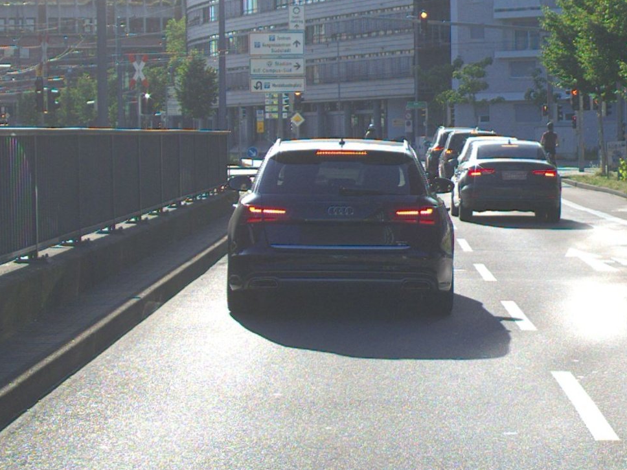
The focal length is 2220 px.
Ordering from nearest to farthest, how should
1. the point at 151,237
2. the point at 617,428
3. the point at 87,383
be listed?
1. the point at 617,428
2. the point at 87,383
3. the point at 151,237

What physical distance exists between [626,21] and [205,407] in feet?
165

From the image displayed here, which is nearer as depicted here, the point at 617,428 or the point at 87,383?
the point at 617,428

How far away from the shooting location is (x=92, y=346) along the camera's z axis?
1388cm

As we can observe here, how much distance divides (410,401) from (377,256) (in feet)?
17.4

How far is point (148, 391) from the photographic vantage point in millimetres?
11938

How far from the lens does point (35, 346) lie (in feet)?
42.4

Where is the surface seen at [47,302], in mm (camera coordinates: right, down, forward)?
(-1839, 465, 15454)

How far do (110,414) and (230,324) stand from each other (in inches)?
188

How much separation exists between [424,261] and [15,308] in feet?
12.3

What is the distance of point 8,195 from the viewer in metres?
15.2

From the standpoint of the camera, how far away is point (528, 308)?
55.7ft

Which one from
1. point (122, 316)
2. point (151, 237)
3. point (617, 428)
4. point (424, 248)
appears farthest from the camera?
point (151, 237)

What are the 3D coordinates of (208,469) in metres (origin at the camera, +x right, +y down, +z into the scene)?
(-0.44, 0.98, 9.41)

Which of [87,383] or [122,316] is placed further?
[122,316]

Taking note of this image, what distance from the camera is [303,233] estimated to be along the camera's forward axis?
16.9m

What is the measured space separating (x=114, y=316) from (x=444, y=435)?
5093 millimetres

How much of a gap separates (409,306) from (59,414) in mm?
6539

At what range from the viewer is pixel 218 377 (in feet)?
41.5

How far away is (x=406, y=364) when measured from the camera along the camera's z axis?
528 inches

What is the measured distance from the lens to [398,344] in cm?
1436

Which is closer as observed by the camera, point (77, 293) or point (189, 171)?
point (77, 293)

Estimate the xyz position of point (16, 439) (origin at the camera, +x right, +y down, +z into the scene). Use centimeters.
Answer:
(-135, 92, 1015)
